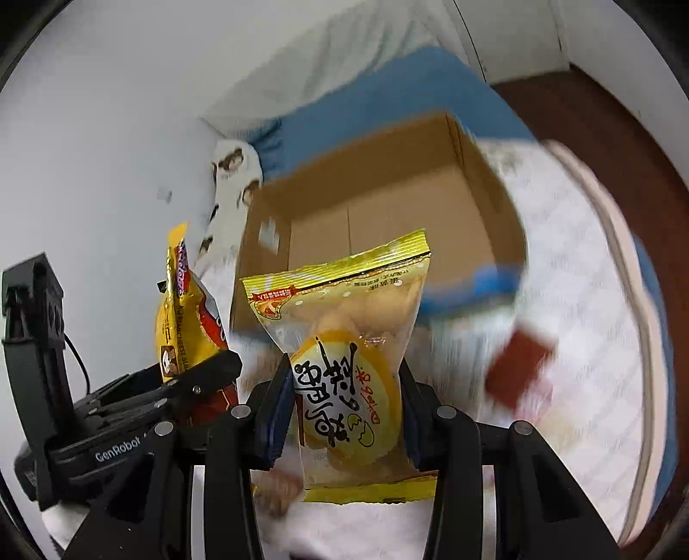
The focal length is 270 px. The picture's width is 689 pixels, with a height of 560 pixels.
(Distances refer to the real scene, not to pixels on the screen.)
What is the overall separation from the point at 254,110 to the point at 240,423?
175.4cm

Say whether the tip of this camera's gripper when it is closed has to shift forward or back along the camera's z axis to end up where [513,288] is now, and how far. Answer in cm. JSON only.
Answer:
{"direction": "forward", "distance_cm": 7.2}

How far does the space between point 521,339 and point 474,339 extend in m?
0.054

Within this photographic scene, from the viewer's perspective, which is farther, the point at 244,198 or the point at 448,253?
the point at 244,198

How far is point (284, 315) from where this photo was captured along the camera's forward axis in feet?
0.359

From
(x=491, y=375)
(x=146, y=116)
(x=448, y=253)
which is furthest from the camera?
(x=146, y=116)

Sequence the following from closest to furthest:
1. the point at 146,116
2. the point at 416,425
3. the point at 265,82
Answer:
the point at 416,425, the point at 146,116, the point at 265,82

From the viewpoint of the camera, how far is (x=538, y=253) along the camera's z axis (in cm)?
24.4

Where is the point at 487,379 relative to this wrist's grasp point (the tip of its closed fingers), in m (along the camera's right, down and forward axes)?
(0.152, 0.058, 0.110)

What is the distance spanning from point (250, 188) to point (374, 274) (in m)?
1.298

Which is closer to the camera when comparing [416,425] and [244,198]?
[416,425]

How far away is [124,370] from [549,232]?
1.238 m

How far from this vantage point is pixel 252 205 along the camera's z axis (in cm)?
37.8

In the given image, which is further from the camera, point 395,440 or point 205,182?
point 205,182

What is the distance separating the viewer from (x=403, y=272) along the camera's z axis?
0.333ft

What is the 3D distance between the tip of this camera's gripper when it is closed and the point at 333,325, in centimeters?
3.5

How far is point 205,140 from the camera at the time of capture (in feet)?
4.281

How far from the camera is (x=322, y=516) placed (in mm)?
268

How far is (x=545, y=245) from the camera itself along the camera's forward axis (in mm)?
242

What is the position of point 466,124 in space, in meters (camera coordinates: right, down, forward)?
(0.428, -0.572, 0.715)

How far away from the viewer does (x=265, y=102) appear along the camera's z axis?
1262mm

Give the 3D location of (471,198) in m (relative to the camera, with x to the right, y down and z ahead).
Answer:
(0.175, -0.124, 0.316)

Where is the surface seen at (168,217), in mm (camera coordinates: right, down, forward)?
(-832, -349, 1045)

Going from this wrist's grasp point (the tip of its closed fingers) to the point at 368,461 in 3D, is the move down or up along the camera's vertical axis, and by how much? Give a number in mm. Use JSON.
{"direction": "down", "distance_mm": 30}

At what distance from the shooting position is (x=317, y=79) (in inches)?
45.78

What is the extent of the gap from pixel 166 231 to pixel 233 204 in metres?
0.361

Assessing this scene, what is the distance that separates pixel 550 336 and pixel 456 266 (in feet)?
0.453
